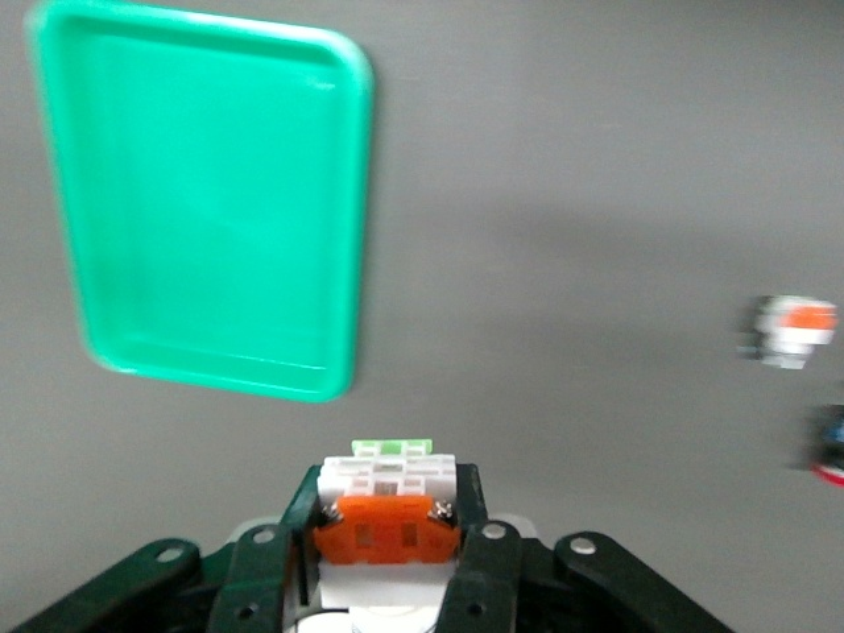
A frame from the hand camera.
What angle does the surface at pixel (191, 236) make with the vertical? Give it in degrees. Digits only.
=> 90
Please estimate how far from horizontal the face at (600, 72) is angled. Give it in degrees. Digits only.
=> 0
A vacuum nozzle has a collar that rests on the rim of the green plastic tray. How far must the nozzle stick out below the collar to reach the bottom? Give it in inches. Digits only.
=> 1.1
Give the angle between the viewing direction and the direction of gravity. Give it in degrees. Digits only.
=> 24
